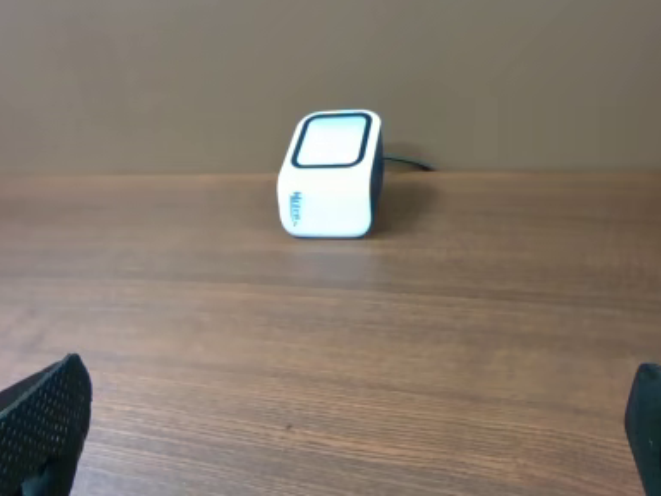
hmm, the white barcode scanner... left of my hand or right?
(A) left (B) right
-> A
how far forward must the claw go to be level with the white barcode scanner
(A) 827 millimeters (B) 1695 millimeters (C) 403 millimeters
-> C
